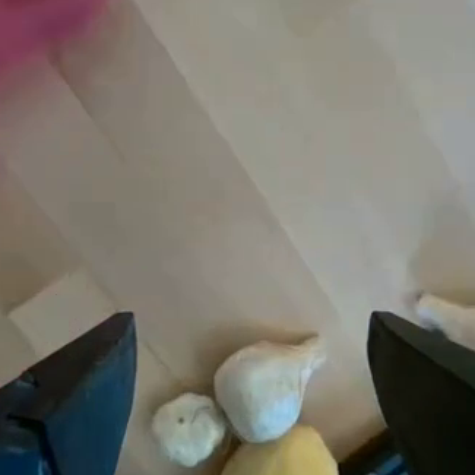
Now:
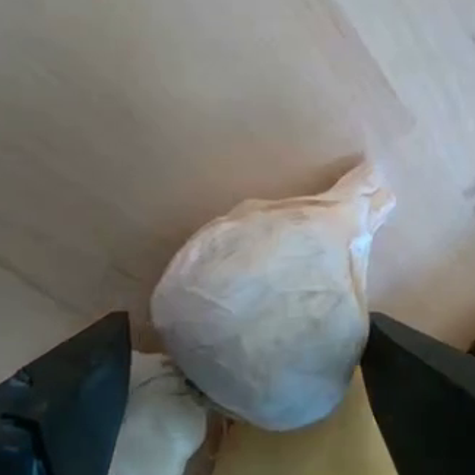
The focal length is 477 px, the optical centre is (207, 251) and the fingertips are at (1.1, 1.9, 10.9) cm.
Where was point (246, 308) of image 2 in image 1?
[253, 385]
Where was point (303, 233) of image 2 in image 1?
[284, 360]
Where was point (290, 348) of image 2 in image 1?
[269, 405]
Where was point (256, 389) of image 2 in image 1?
[250, 418]
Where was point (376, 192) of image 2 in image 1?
[318, 350]
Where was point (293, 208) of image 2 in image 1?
[282, 349]
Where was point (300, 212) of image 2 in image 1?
[284, 351]
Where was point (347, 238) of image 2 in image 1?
[301, 368]
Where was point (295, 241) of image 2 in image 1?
[280, 363]
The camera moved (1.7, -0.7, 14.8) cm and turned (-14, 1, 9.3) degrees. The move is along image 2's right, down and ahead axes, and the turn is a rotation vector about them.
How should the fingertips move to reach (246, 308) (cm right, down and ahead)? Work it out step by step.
Match in image 1: (253, 385)
Lens distortion: small
With the camera's turn undone = (253, 385) rotated by (14, -1, -9.3) degrees = (254, 257)
Parallax in y = 257 - 308 = -51 px
Pixels from centre = 257 - 251 = 6 px
Depth = (focal length × move down - pixels from centre × move ahead) / parallax = (477 × (-0.7) - 6 × 14.8) / (-51) = (-333.9 - 88.8) / (-51) = -422.7 / (-51) = 8.3 cm
Right of the camera = (x - centre x) × depth / focal length = (246 - 207) × 8.3 / 477 = 0.7 cm
Down from the camera = (y - centre y) × depth / focal length = (308 - 251) × 8.3 / 477 = 1.0 cm
From the fingertips = (right, down, depth) - fingertips = (0.7, 1.0, 8.3) - (1.1, 1.9, 10.9) = (-0.4, -0.9, -2.6) cm
Between the fingers? maybe
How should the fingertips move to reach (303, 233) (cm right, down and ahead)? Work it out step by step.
Match in image 1: (284, 360)
Lens distortion: small, but the parallax is too slight for a reliable depth
Estimated depth ≈ 9.4 cm
Right of the camera = (x - centre x) × depth / focal length = (303 - 207) × 9.4 / 477 = 1.9 cm
Down from the camera = (y - centre y) × depth / focal length = (233 - 251) × 9.4 / 477 = -0.4 cm
From the fingertips = (right, down, depth) - fingertips = (1.9, -0.4, 9.4) - (1.1, 1.9, 10.9) = (0.8, -2.3, -1.5) cm
Between the fingers? no
